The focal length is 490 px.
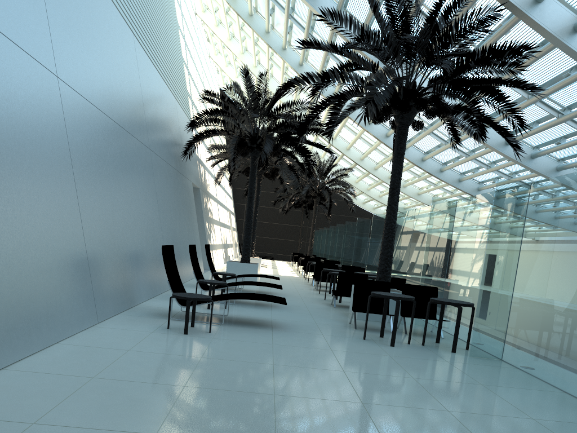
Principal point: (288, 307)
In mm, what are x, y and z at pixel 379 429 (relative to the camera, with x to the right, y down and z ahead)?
(724, 970, 3911)

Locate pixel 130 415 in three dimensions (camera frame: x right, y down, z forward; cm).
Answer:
(-117, 80, 364)

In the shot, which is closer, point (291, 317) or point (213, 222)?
point (291, 317)

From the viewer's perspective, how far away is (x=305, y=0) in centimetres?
1499

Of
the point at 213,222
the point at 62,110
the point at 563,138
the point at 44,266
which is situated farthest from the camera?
the point at 213,222

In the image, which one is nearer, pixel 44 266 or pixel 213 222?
pixel 44 266

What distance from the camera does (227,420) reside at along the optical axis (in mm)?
3748

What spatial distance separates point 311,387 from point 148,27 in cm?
1211

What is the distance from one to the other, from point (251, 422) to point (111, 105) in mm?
7225

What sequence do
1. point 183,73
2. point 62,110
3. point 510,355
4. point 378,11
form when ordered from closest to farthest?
point 62,110
point 510,355
point 378,11
point 183,73

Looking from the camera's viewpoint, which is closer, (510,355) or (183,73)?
(510,355)

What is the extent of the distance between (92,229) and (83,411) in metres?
4.13

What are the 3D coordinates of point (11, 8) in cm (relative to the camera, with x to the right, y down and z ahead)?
(-302, -327, 536)

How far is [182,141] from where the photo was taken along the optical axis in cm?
1640

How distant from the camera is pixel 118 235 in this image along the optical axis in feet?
27.1

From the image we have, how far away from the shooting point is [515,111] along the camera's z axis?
9897 mm

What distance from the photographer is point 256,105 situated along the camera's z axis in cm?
1484

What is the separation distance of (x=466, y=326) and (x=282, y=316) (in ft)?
11.1

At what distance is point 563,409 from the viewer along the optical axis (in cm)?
509

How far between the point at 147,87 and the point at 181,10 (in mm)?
10803

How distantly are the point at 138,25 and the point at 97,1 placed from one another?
136 inches

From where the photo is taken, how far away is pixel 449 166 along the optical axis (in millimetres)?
20642

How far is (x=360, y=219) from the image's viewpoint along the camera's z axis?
18355 millimetres
